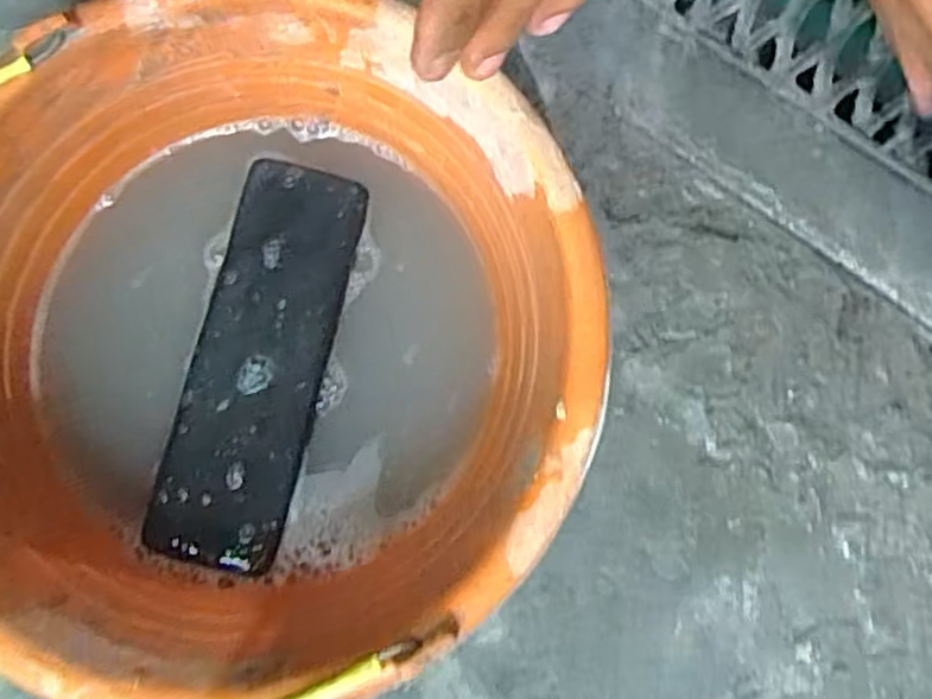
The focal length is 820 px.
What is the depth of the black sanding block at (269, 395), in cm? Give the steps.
Edges: (314, 167), (203, 567)
True size ≈ 19.2 cm
Size in the image = √((314 - 203)² + (567 - 167)²) = 415 px
Distance from the camera = focal length × true size / size in the image = 820 × 19.2 / 415 = 37.9 cm
